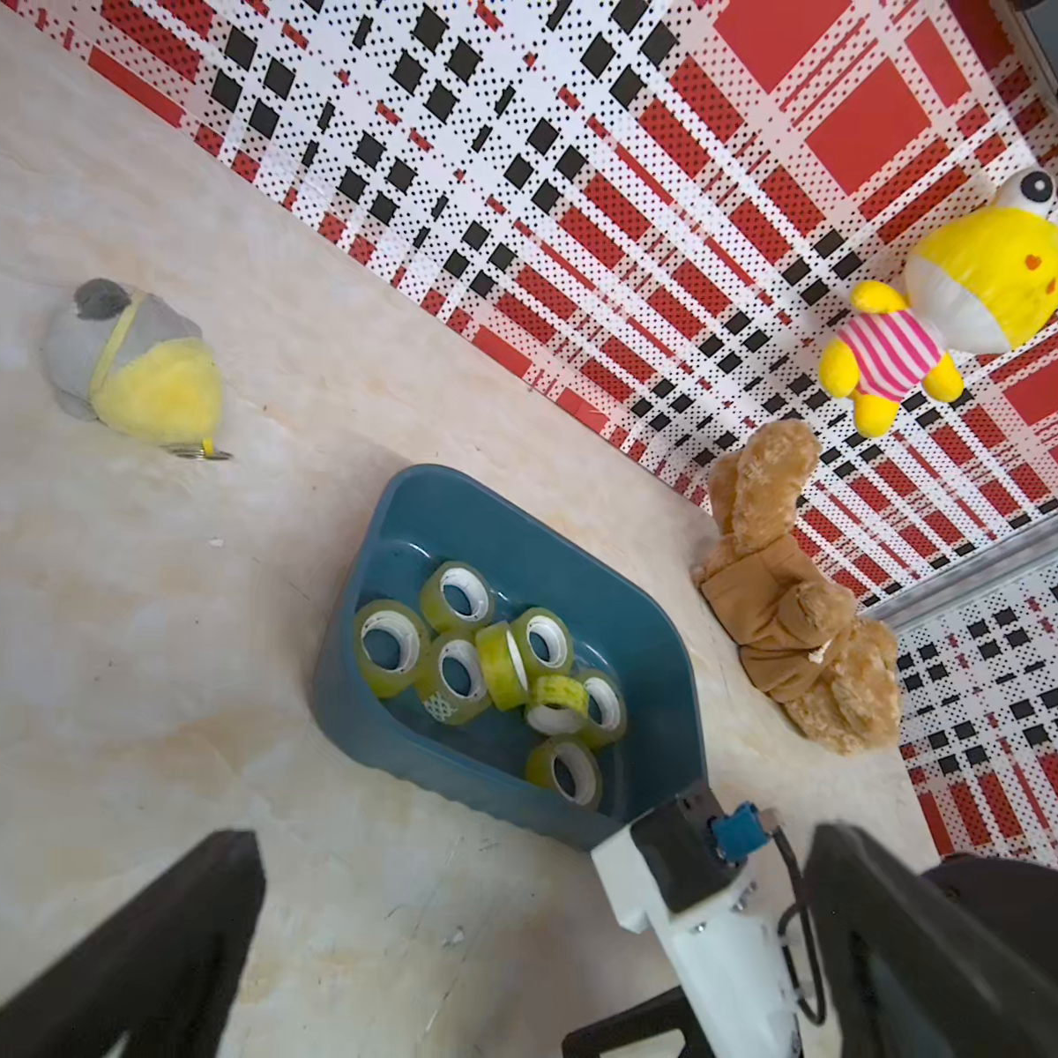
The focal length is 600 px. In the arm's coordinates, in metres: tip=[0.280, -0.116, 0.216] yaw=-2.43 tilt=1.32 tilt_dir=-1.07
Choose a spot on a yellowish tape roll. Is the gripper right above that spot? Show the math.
Yellowish tape roll: pixel (496, 644)
Spot straight below the gripper: (165, 1014)
Error right in the image ≈ 0.110 m
Error up in the image ≈ 0.171 m
Image right, in the arm's axes = (cos(yaw), sin(yaw)) = (cos(-2.43), sin(-2.43)) = (-0.757, -0.653)
Image up, in the arm's axes = (-sin(yaw), cos(yaw)) = (0.653, -0.757)
Move = error right * image right + error up * image up = 0.110 * (-0.757, -0.653) + 0.171 * (0.653, -0.757) = (0.028, -0.201) m
New position = tip + move = (0.280, -0.116) + (0.028, -0.201) = (0.308, -0.317) m
Distance to move = sqrt(0.028^2 + (-0.201)^2) = 0.203 m
Lined up (within 0.02 m)? 0.203 >= 0.02, so no
